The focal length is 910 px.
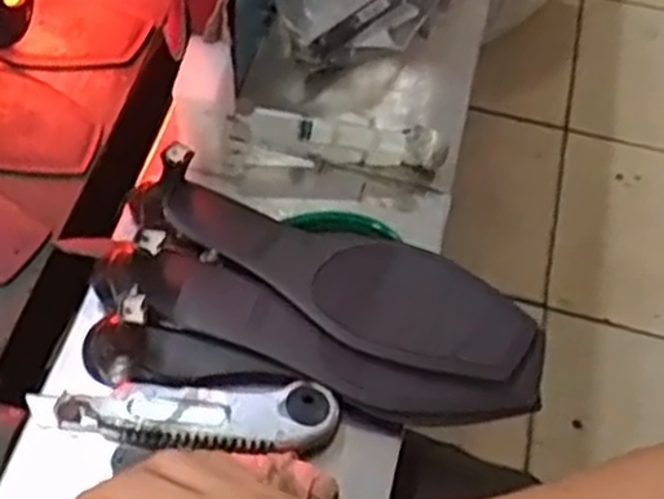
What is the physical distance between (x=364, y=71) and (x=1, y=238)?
11.21 inches

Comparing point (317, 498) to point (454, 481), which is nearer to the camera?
point (317, 498)

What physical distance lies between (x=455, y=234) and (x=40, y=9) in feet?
3.53

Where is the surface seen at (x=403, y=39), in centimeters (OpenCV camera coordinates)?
(5.3, -15.9, 69.5)

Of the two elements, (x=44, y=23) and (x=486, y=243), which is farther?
(x=486, y=243)

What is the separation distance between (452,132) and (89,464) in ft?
1.13

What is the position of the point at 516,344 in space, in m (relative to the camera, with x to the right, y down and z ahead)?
(0.101, 0.052, 0.526)

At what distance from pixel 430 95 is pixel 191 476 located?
368 mm

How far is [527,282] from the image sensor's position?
5.542ft

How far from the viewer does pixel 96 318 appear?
530 millimetres

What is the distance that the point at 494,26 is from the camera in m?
1.81

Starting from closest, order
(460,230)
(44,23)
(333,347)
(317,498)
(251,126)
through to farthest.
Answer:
(317,498) < (333,347) < (251,126) < (44,23) < (460,230)

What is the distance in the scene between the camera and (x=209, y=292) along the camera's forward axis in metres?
0.52

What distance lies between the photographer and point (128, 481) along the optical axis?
393mm

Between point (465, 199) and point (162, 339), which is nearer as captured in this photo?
point (162, 339)

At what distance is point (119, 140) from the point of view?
1083 mm

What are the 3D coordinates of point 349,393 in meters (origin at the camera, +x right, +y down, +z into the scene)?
(0.008, 0.078, 0.505)

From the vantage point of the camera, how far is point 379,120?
2.079ft

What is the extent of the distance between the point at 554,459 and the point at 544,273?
38.7 centimetres

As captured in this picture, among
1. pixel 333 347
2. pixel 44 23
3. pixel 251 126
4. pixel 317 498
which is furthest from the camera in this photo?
pixel 44 23

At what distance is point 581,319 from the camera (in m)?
1.57

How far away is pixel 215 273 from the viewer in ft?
1.75

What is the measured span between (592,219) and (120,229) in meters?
1.26
